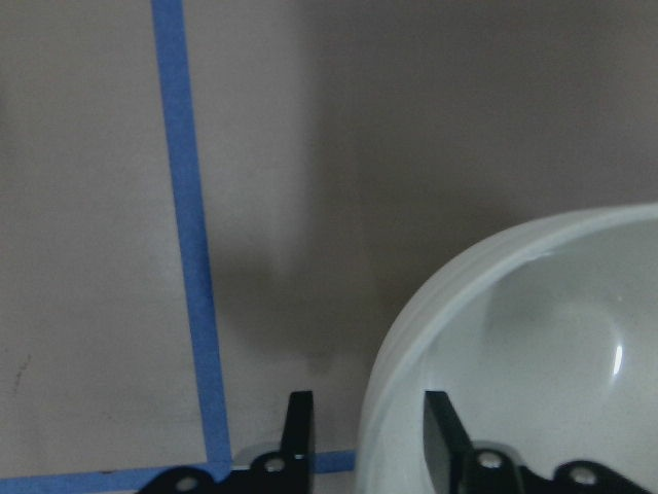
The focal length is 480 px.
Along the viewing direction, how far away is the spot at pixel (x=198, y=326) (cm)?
Looks like 18 centimeters.
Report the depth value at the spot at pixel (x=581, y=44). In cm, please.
The camera is 17 centimeters from the spot at pixel (x=581, y=44).
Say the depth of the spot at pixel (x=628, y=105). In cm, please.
I'd estimate 18 centimeters.
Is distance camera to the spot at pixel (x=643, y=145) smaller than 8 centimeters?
Nope
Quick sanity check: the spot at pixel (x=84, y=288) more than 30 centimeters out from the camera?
Nope
